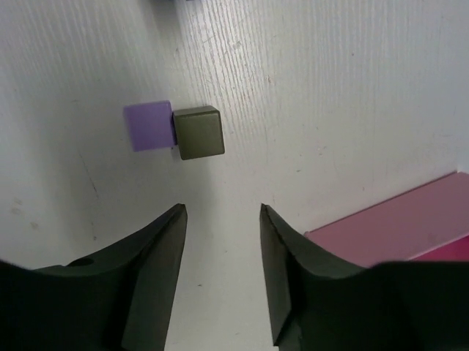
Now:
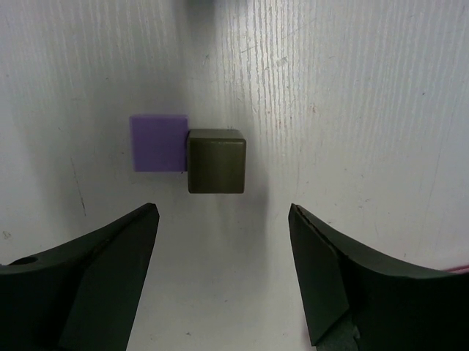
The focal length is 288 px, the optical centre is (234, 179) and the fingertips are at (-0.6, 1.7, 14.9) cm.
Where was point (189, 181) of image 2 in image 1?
[181, 151]
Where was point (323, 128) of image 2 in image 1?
[279, 94]
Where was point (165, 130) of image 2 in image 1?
[154, 114]
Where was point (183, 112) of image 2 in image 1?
[165, 98]
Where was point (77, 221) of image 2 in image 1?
[91, 203]
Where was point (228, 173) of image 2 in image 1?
[210, 140]
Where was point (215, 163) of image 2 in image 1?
[198, 133]
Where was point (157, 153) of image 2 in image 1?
[151, 133]
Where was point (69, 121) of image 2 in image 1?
[73, 120]
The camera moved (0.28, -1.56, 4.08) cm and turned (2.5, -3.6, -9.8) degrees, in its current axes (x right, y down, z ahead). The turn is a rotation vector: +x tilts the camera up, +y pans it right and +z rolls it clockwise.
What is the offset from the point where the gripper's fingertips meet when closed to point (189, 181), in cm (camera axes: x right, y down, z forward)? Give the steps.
Same point in image 1: (181, 151)
Lens distortion: small
With the camera's turn undone = (181, 151) rotated by (-2.5, 3.6, 9.8) degrees = (204, 157)
Shift in y = 157 - 181 = -24 px
Pixels from centre = 157 - 179 = -22 px
Depth = (focal length * move down - pixels from centre * move ahead) / shift = (288 * (-1.56) - (-22) * 4.08) / (-24) = (-449.28 - (-89.76)) / (-24) = -359.52 / (-24) = 15.0 cm
Right of the camera = (x - centre x) * depth / focal length = (189 - 234) * 15.0 / 288 = -2.3 cm
Down from the camera = (y - centre y) * depth / focal length = (181 - 179) * 15.0 / 288 = 0.1 cm
From the fingertips = (right, down, depth) - fingertips = (-2.3, 0.1, 15.0) - (-0.6, 1.7, 14.9) = (-1.7, -1.6, 0.1) cm
If I closed now, would that point be between the fingertips? maybe
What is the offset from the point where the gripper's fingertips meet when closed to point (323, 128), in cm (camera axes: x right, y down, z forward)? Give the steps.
Same point in image 1: (279, 94)
Lens distortion: small
With the camera's turn undone = (279, 94) rotated by (-2.5, 3.6, 9.8) degrees = (310, 117)
Shift in x = 310 - 323 = -13 px
Pixels from centre = 310 - 234 = 76 px
Depth = (focal length * move right - pixels from centre * move ahead) / shift = (288 * 0.28 - 76 * 4.08) / (-13) = (80.64 - 310.08) / (-13) = -229.44 / (-13) = 17.6 cm
Right of the camera = (x - centre x) * depth / focal length = (323 - 234) * 17.6 / 288 = 5.4 cm
Down from the camera = (y - centre y) * depth / focal length = (128 - 179) * 17.6 / 288 = -3.1 cm
From the fingertips = (right, down, depth) - fingertips = (5.4, -3.1, 17.6) - (-0.6, 1.7, 14.9) = (6.0, -4.8, 2.7) cm
If I closed now, would that point be between the fingertips? no
